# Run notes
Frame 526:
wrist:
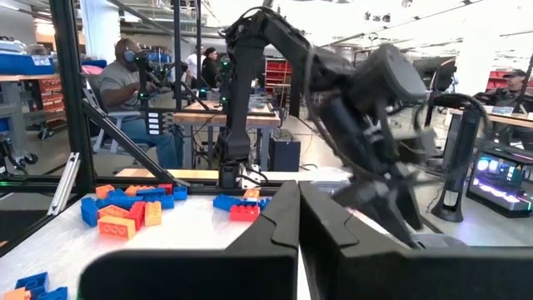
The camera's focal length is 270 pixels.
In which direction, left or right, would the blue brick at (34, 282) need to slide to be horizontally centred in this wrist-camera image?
right
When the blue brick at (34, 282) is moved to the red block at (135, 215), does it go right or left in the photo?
right
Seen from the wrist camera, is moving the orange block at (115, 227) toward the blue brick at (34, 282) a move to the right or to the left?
left
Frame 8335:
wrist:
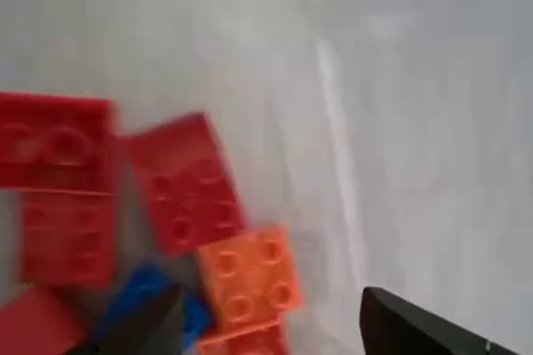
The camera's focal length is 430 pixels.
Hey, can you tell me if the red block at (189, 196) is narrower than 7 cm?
yep
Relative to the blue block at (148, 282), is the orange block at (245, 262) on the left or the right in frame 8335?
right
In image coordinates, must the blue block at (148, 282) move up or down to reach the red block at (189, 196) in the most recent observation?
up
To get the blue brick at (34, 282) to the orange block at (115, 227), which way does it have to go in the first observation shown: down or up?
up
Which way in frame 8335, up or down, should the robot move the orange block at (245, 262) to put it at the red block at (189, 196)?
up
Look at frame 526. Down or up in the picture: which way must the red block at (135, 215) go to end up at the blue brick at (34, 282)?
down
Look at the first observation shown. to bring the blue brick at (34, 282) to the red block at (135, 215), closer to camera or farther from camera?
farther
